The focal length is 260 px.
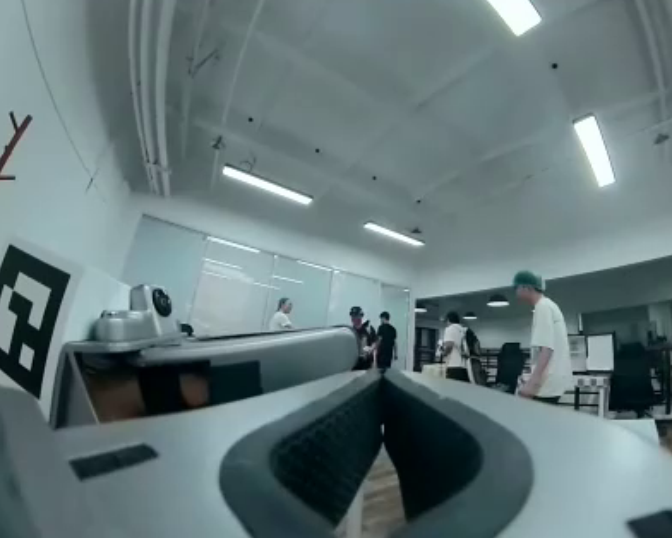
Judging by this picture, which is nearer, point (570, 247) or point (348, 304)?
point (570, 247)

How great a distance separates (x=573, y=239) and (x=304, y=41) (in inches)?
176.95

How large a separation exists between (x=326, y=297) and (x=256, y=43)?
3.936 m

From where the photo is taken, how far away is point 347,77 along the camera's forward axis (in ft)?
7.963

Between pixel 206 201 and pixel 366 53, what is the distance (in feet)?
10.686

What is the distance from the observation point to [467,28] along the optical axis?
154.6cm

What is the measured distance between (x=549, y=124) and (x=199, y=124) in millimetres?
4692

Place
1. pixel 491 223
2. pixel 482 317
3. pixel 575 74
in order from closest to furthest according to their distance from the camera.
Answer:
pixel 575 74
pixel 491 223
pixel 482 317

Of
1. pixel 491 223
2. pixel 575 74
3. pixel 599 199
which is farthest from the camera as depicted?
pixel 491 223

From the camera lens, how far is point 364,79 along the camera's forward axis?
2402mm

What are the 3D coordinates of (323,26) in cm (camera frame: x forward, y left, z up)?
(187.4, 21.5, 226.3)

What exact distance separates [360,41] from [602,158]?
262.5cm

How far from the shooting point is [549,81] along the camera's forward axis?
1.706m

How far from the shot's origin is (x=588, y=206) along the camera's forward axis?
8.968 feet

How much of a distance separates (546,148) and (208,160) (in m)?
5.277

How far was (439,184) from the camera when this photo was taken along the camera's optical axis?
4.014m

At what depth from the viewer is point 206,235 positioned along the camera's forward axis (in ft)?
13.103

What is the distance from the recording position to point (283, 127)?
3354 millimetres

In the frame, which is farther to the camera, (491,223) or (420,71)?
(491,223)

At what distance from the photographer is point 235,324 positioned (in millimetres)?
4007

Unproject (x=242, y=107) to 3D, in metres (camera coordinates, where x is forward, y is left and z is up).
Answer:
(3.062, 1.314, 2.116)

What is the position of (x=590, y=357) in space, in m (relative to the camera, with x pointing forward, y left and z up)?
(1.963, -2.721, -1.056)
